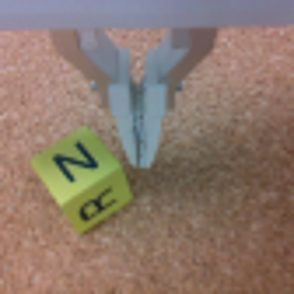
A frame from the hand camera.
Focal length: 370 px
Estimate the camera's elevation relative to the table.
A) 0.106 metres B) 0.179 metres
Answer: B
